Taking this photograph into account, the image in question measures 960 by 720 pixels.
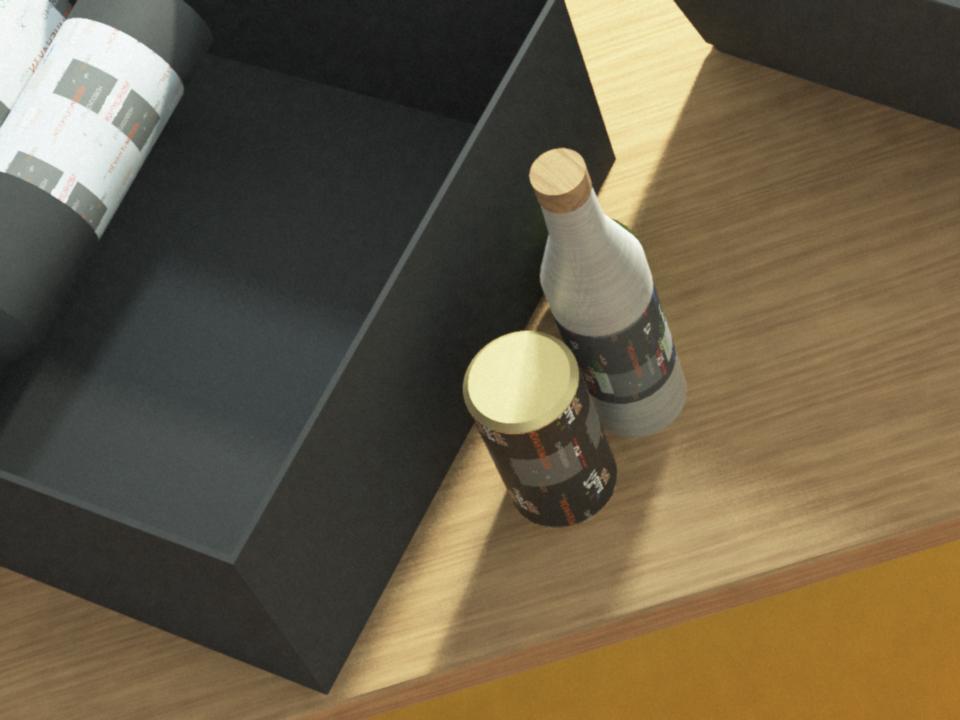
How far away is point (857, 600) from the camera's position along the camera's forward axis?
2.202 meters

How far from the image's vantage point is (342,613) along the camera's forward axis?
4.500 ft

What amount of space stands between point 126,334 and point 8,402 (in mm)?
88

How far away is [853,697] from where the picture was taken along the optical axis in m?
2.153

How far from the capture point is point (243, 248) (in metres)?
1.569

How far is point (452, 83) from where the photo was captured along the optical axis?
1544 mm

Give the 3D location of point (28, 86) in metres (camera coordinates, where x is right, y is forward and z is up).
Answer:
(-0.285, 1.504, 0.173)

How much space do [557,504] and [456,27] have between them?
31.5cm

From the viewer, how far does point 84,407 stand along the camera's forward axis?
1.532m

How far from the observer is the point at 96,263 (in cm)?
159.2

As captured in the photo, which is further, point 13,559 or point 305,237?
point 305,237

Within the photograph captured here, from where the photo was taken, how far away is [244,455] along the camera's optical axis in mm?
1482

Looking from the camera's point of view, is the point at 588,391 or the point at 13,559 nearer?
the point at 588,391

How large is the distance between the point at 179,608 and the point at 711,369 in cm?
34.8

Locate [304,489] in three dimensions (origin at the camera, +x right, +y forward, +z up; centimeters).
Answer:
(-9.5, 129.0, -7.0)

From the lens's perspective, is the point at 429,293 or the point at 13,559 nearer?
the point at 429,293

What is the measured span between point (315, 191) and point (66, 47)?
0.625ft
